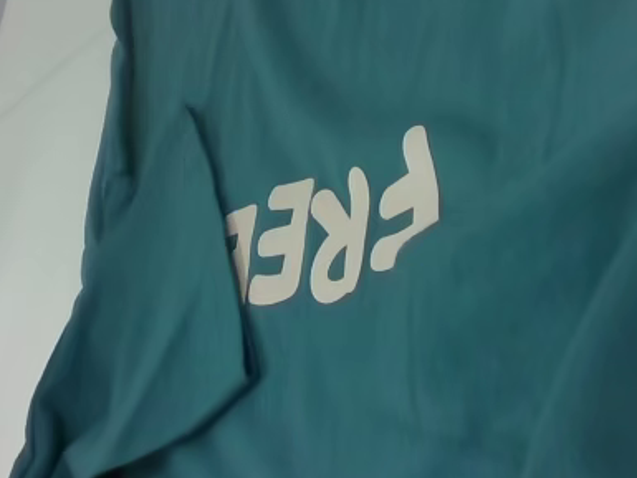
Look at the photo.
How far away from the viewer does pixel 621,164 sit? 26.7 cm
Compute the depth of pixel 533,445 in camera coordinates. 26.4 cm
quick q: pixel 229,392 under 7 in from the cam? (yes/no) no
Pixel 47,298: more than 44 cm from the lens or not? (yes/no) yes
